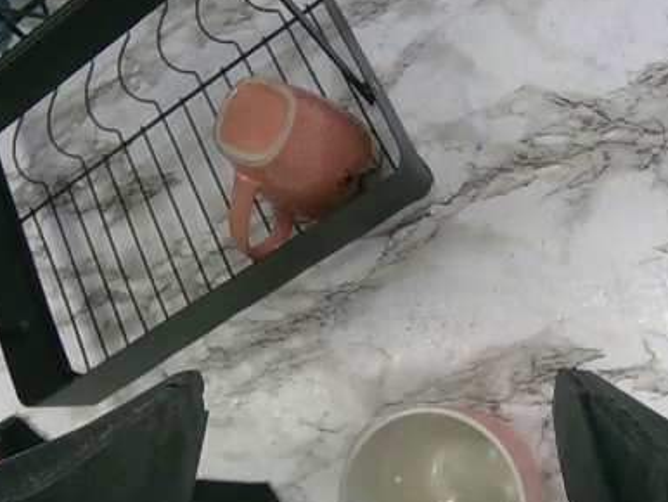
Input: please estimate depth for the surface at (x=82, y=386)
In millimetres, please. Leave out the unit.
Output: 435
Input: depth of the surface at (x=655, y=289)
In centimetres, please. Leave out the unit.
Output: 34.9
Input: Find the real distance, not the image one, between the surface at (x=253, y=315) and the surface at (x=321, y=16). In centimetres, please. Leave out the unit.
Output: 20.8
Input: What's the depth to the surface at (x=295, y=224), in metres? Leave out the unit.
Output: 0.402
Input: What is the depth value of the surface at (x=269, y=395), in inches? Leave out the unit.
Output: 17.1
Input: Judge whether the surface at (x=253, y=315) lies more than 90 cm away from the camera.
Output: no
